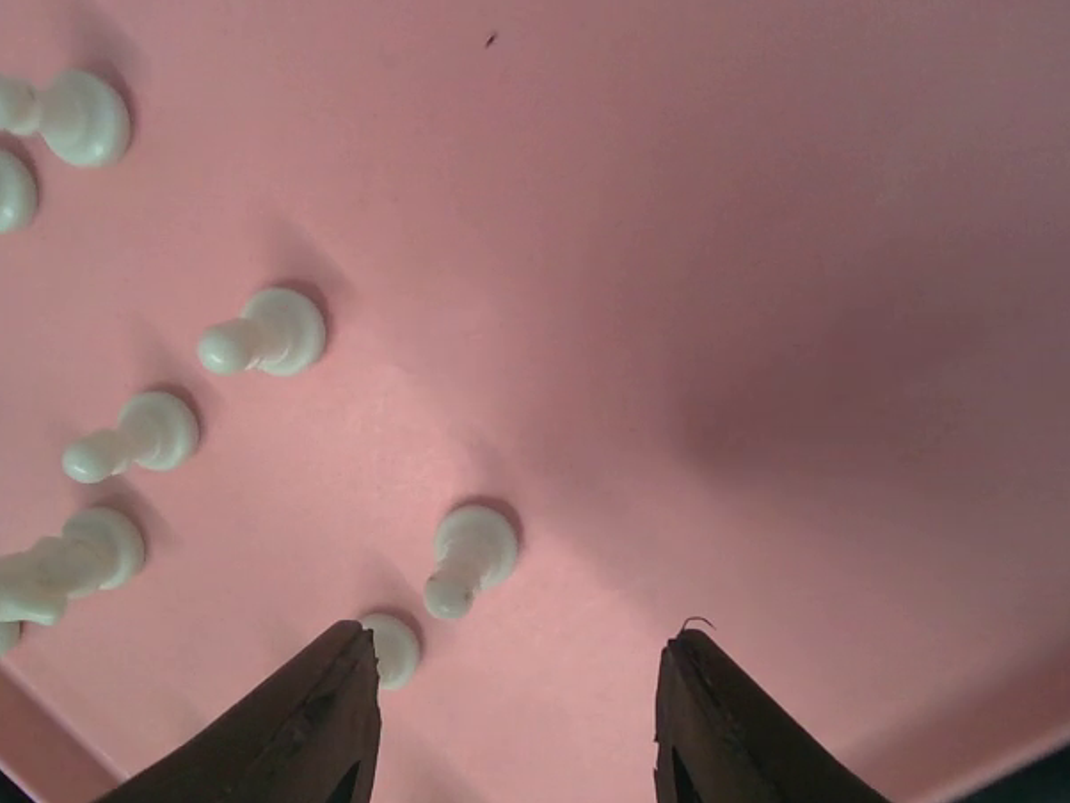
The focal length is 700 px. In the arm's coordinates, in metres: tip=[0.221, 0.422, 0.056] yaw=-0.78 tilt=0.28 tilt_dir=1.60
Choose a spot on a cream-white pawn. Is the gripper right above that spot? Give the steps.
Cream-white pawn: pixel (153, 436)
Spot straight below the gripper: (564, 552)
Offset right in the picture: about -0.078 m
Offset up in the picture: about 0.020 m
Picture right, in the arm's axes = (cos(yaw), sin(yaw)) = (cos(-0.78), sin(-0.78)) = (0.711, -0.703)
Picture up, in the arm's axes = (-sin(yaw), cos(yaw)) = (0.703, 0.711)
Move = offset right * picture right + offset up * picture up = -0.078 * (0.711, -0.703) + 0.020 * (0.703, 0.711) = (-0.041, 0.069) m
Goal = tip + move = (0.221, 0.422) + (-0.041, 0.069) = (0.180, 0.491) m
Distance to move = sqrt((-0.041)^2 + 0.069^2) = 0.080 m
Lined up (within 0.02 m)? 0.080 >= 0.02, so no
